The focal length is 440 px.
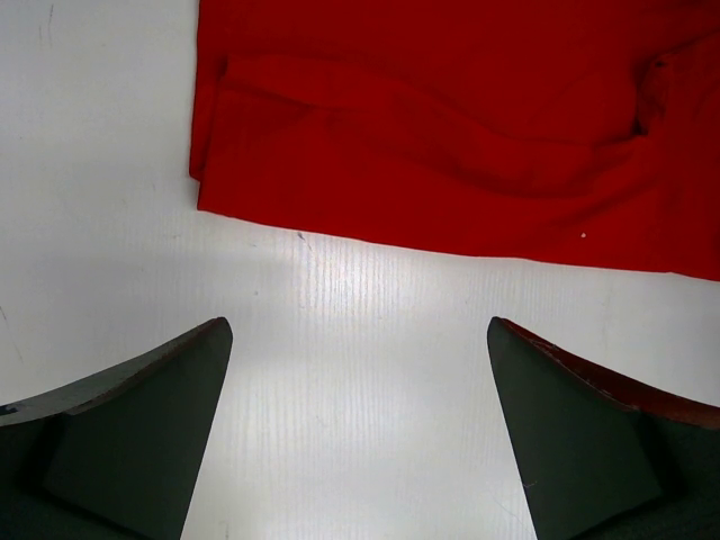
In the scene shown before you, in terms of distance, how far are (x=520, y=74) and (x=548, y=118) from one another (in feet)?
0.14

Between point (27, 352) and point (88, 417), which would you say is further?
point (27, 352)

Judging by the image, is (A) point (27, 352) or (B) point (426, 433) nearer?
(A) point (27, 352)

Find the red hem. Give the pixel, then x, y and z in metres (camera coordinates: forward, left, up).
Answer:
(449, 145), at (0.340, -0.067, 0.101)

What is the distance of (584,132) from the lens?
38.7 cm

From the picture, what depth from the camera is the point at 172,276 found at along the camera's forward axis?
0.29 meters

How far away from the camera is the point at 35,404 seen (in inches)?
3.05

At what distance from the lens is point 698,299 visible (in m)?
0.45

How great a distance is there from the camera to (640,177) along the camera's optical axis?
409 millimetres

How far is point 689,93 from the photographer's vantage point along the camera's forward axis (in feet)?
1.40

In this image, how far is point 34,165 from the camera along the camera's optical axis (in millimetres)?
258

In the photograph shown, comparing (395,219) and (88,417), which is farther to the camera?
(395,219)

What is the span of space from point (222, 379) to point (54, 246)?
0.631 feet

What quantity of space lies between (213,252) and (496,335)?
0.21m

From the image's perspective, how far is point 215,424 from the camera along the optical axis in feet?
0.99

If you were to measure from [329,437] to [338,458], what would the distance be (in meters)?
0.02

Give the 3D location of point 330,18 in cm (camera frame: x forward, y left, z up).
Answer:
(30.7, 2.3, 18.1)

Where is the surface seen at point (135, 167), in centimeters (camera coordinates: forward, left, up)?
(27.5, 14.3, 6.9)
